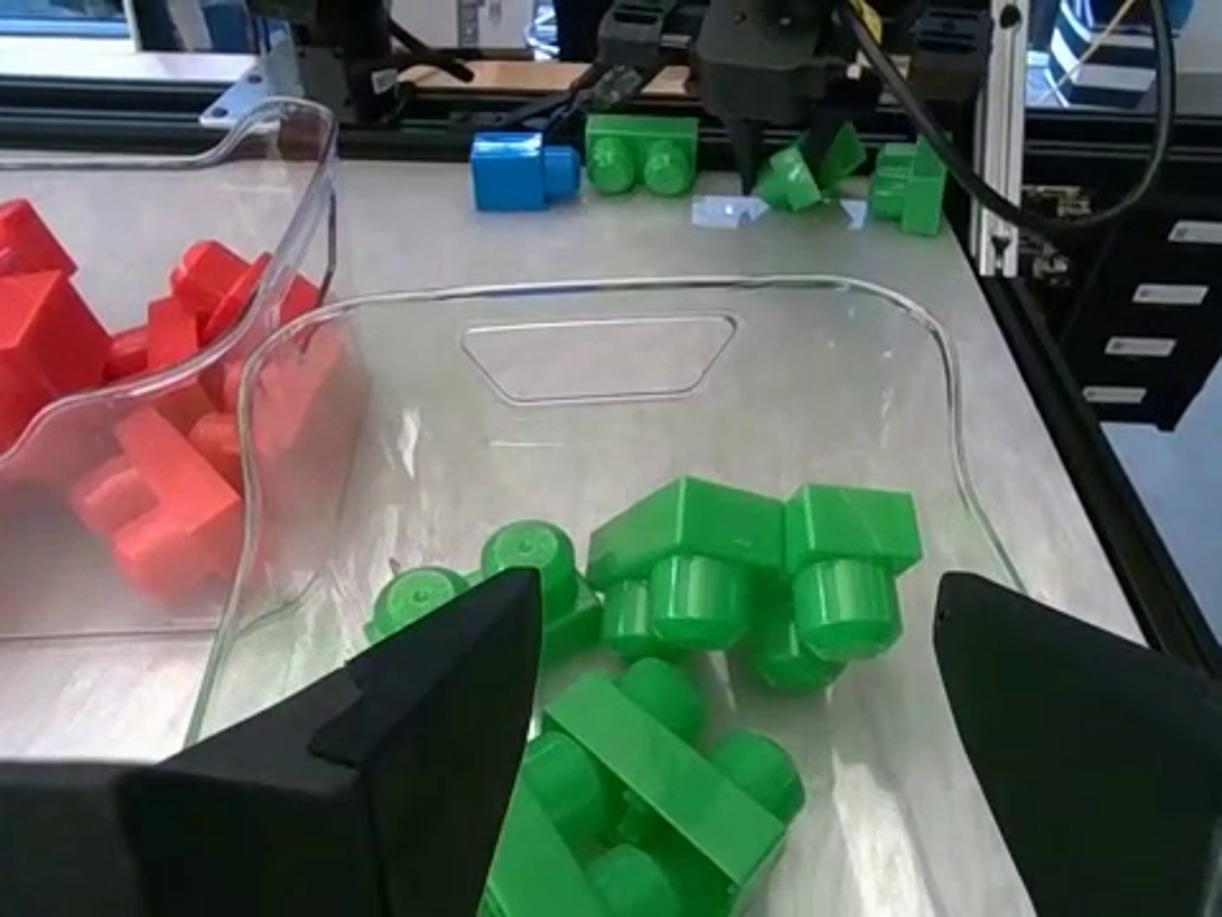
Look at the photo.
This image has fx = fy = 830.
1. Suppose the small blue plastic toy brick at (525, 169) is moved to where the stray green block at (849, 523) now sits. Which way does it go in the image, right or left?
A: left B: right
B: right
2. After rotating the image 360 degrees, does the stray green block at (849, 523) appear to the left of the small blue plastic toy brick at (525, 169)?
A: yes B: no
B: no
